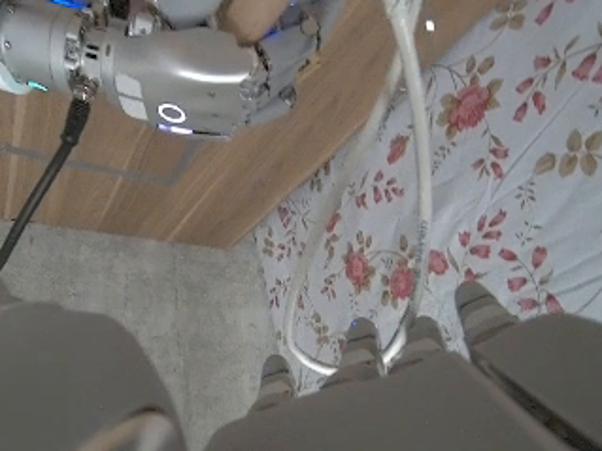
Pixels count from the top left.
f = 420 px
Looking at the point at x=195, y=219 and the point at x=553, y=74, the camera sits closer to the point at x=553, y=74.
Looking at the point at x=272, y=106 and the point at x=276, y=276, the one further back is the point at x=276, y=276.
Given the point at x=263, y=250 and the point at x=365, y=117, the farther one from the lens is the point at x=263, y=250.
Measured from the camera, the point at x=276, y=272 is 96.2 centimeters away.
